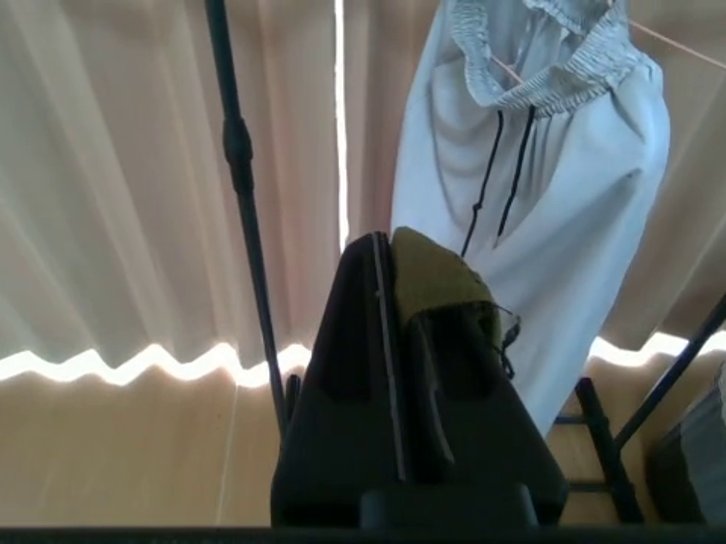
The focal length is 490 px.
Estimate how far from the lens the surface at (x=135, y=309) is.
Looks like 46.9 inches.
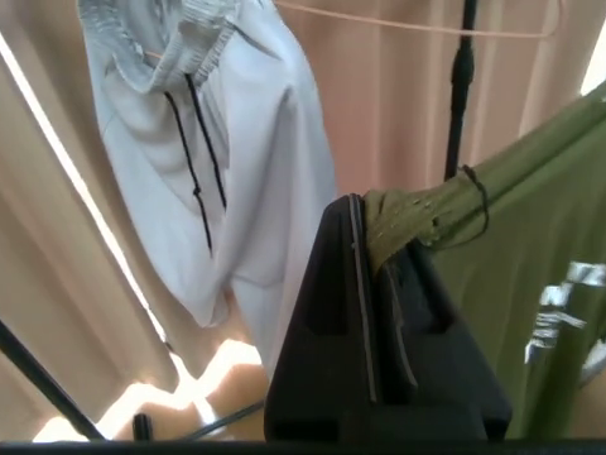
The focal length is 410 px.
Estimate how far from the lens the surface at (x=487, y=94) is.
Looks like 42.0 inches.
